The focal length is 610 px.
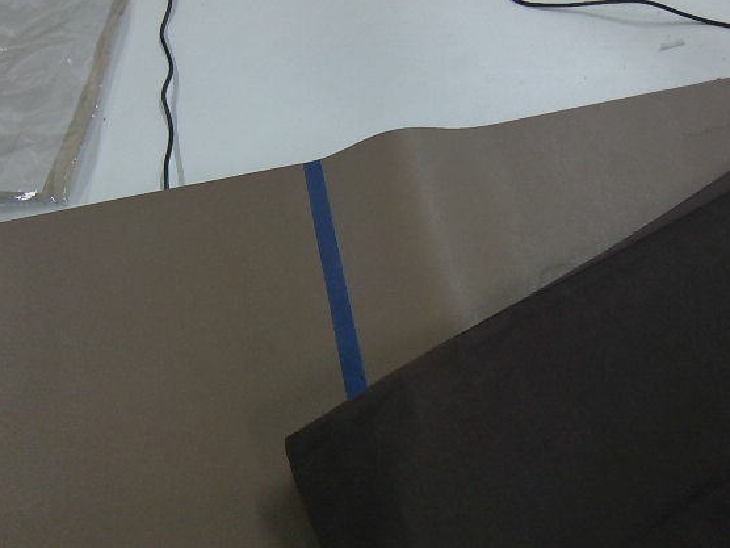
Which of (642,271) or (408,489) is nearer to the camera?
(408,489)

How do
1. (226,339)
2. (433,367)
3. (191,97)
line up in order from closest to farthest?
1. (433,367)
2. (226,339)
3. (191,97)

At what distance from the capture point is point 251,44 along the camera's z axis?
1.821 ft

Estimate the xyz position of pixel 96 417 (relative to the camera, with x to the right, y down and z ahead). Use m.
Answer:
(-0.123, 0.066, 0.279)

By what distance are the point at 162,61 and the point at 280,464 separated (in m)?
0.425

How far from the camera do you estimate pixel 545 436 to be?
245 mm

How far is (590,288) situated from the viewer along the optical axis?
0.916ft

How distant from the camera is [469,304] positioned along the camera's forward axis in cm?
29.3

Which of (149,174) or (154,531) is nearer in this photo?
(154,531)

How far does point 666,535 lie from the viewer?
8.91 inches

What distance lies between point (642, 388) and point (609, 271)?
58mm

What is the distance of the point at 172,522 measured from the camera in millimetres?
253

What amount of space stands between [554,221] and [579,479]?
0.132 m

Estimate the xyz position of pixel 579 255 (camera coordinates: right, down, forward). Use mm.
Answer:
(106, -9, 303)

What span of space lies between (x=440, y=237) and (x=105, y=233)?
7.07 inches

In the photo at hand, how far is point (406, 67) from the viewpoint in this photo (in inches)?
20.69

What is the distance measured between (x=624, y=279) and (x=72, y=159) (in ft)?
1.367

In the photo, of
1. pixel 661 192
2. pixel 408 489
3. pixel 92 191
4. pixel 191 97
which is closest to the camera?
pixel 408 489

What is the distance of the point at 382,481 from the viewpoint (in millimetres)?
241

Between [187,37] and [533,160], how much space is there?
0.379 metres

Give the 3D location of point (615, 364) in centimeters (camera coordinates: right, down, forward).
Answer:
(10.6, 3.8, 25.9)

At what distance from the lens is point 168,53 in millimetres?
556

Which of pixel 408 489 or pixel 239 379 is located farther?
pixel 239 379
